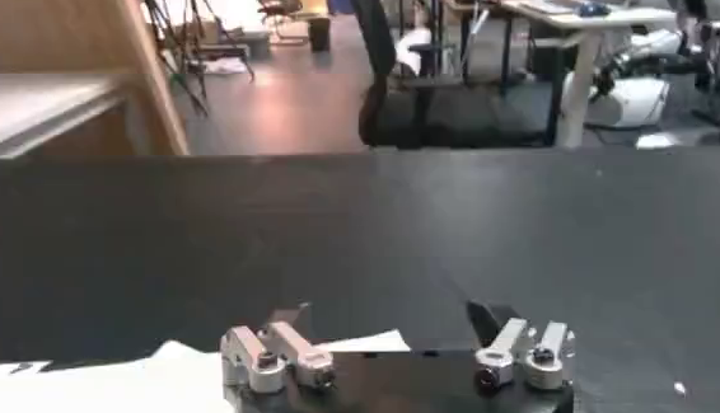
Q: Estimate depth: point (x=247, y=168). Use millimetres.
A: approximately 552 millimetres
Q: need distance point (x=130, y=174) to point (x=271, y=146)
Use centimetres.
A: approximately 222 centimetres
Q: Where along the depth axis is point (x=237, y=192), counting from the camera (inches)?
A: approximately 19 inches
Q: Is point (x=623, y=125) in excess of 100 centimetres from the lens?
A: yes
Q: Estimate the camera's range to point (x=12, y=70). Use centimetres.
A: approximately 135 centimetres
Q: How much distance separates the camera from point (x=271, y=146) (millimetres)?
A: approximately 2737 millimetres
